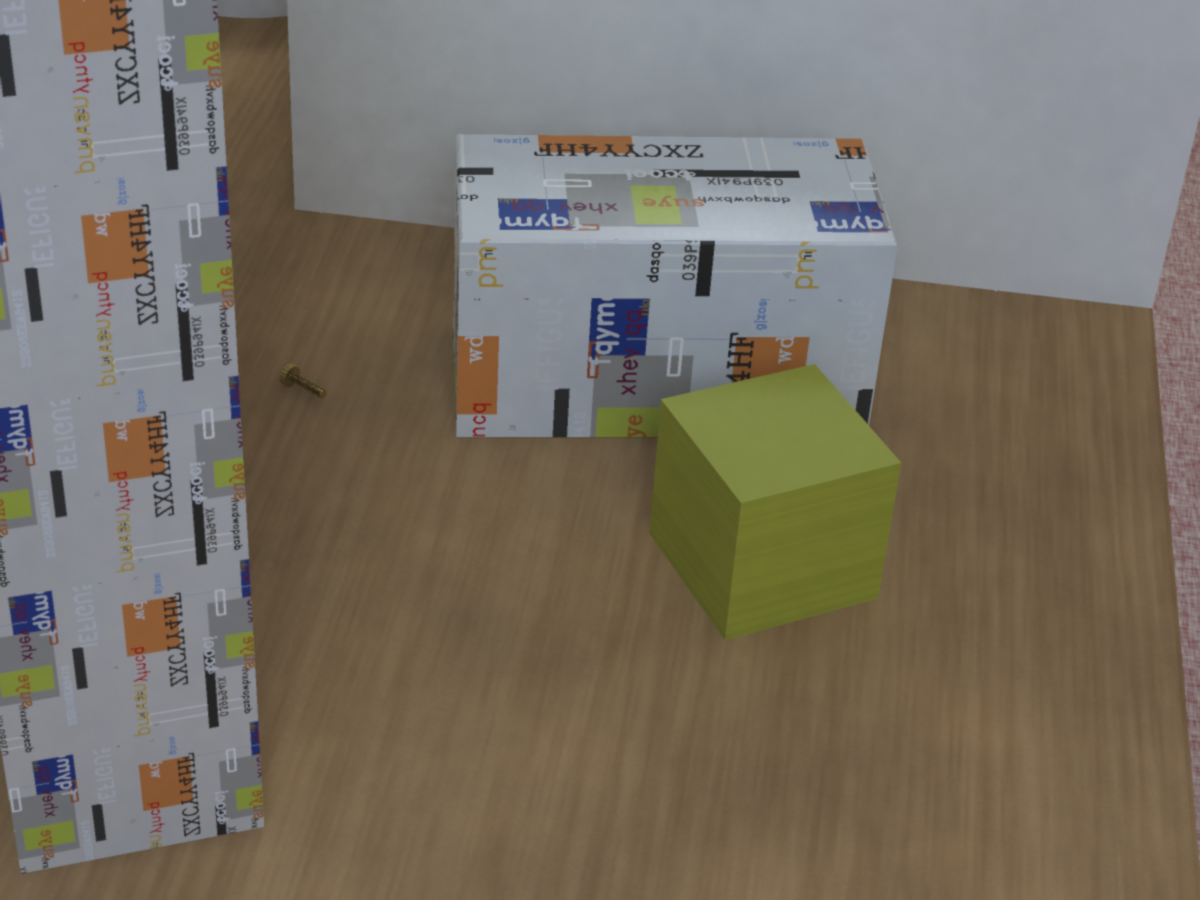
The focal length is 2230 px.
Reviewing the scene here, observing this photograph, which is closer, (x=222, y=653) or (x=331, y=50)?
(x=222, y=653)

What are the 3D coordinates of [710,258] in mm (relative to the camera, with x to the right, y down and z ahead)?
(32, -56, 652)

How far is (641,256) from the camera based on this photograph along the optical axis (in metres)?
0.650

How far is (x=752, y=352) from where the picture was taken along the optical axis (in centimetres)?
67.4

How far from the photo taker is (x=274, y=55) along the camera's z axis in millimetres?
875

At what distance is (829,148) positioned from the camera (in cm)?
69.5

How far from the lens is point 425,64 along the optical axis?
0.745m

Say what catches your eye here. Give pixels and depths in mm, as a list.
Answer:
- cube [772,499]: 595 mm
- bolt [294,378]: 699 mm

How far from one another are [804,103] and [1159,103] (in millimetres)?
114

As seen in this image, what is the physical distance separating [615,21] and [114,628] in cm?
30.9

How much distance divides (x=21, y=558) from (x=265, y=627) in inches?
5.45

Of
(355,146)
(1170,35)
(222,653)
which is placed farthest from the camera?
(355,146)

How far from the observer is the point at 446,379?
71.1 cm

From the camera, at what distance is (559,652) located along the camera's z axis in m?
0.613

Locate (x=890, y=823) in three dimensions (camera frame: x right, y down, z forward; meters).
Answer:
(0.074, 0.095, 0.569)

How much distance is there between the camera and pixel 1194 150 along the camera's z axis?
104.93 inches

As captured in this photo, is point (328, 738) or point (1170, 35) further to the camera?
point (1170, 35)

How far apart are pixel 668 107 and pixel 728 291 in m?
0.108
